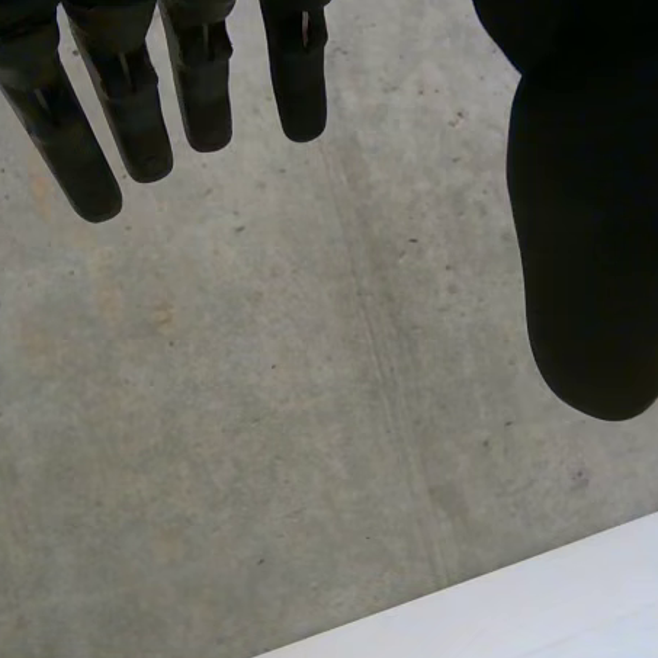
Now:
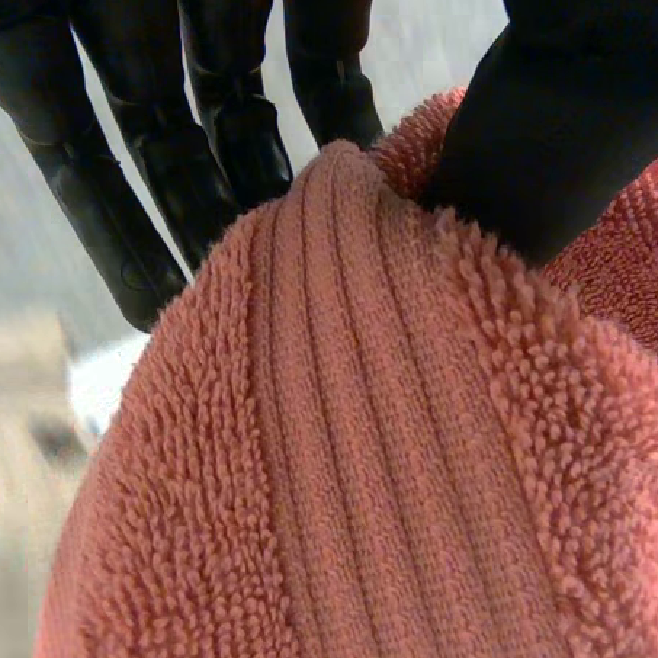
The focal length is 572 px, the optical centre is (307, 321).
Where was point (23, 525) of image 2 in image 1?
out of view
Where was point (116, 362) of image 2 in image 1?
out of view
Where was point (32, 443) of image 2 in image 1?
out of view
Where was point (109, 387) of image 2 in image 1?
out of view
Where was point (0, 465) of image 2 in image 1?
out of view
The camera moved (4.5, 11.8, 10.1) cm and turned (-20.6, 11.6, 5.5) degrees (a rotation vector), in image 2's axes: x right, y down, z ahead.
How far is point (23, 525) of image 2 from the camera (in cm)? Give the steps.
Same point in image 1: out of view, so can't triangulate
Depth by eye ≈ 18.8 cm
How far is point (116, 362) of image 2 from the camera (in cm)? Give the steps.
Same point in image 1: out of view, so can't triangulate
Depth by eye ≈ 56.1 cm
